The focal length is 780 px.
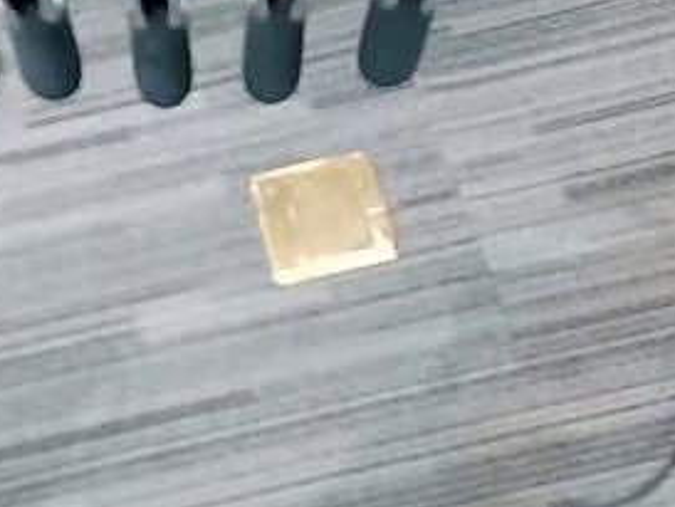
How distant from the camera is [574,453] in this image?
1.914 feet

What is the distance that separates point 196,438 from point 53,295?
6.44 inches

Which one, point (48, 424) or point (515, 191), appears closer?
point (48, 424)

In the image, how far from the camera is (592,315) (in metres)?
0.625

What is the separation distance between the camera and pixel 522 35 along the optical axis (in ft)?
2.368

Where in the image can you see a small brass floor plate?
(327,221)

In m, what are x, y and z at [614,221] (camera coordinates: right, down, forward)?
(0.214, -0.026, 0.657)

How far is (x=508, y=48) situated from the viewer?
28.20 inches

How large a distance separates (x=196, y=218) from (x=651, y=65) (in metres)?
0.411

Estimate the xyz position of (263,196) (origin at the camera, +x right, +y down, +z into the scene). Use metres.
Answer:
(-0.062, -0.048, 0.649)

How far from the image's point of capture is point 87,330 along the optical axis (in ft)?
1.951

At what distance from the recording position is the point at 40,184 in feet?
2.094

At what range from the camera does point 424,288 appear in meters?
0.626

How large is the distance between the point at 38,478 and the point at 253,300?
0.207 metres

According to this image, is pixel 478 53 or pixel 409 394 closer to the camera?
pixel 409 394

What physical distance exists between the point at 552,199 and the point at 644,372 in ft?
0.483

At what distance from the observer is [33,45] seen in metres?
0.149
